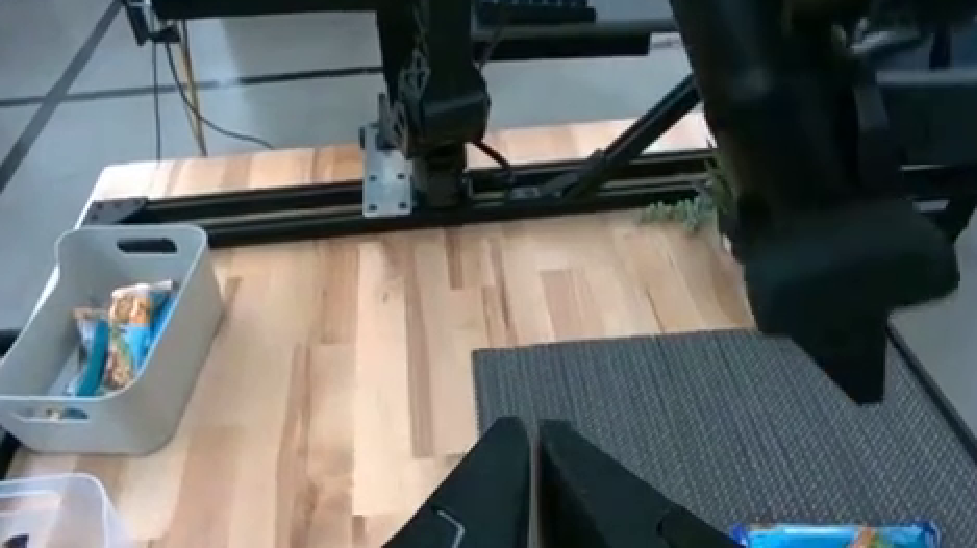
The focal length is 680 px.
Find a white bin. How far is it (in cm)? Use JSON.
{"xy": [121, 424], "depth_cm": 49.6}
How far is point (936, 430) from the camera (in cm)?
50.9
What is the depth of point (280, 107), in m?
2.619
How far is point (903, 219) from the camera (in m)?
0.225
